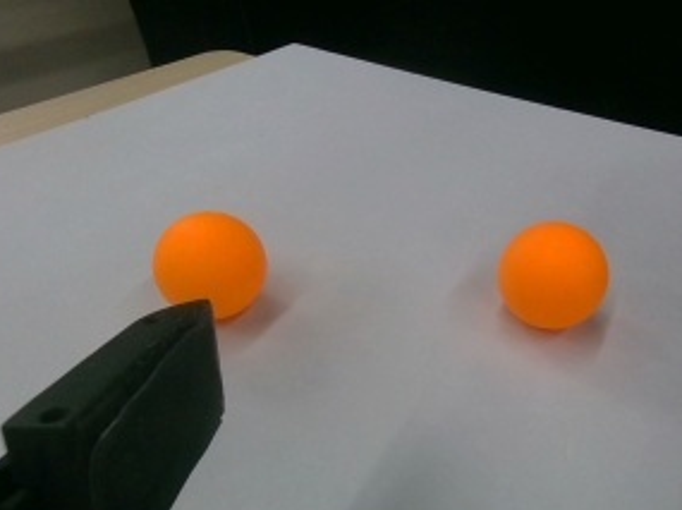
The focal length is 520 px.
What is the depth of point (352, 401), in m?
0.17
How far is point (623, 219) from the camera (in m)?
0.27
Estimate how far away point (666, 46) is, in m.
0.65
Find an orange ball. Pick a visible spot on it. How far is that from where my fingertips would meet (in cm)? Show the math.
Where the fingertips would meet: at (449, 321), depth ~ 11.4 cm
Orange ball: at (209, 250), depth ~ 17.8 cm
Forward = object depth - fingertip depth = 17.8 - 11.4 = 6.4 cm
Right of the fingertips ~ -7.7 cm
Down from the fingertips ~ -2.0 cm
Straight-line distance = sqrt(forward**2 + right**2 + down**2) = sqrt(6.4**2 + (-7.7)**2 + (-2.0)**2) = 10.2 cm
